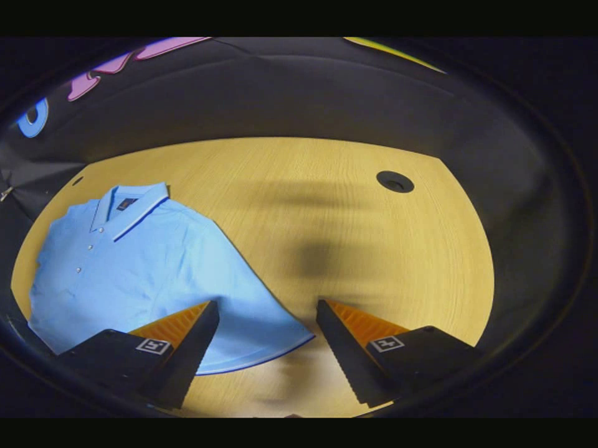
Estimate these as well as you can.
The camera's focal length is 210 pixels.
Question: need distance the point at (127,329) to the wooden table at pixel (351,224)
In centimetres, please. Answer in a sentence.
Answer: The actual distance between the point at (127,329) and the wooden table at pixel (351,224) is close to 26.9 centimetres.

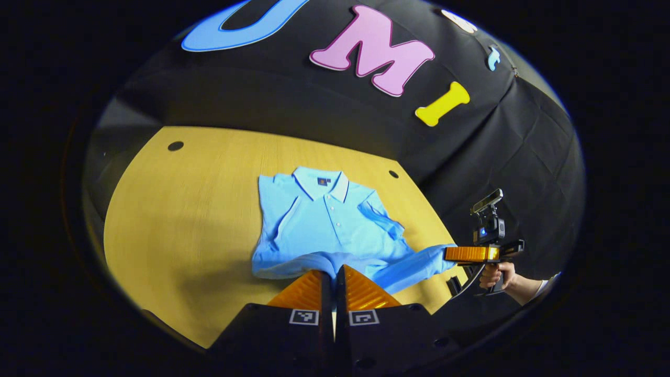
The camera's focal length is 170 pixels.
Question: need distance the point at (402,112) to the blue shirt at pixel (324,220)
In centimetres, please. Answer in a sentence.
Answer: The actual distance between the point at (402,112) and the blue shirt at pixel (324,220) is close to 50.0 centimetres.

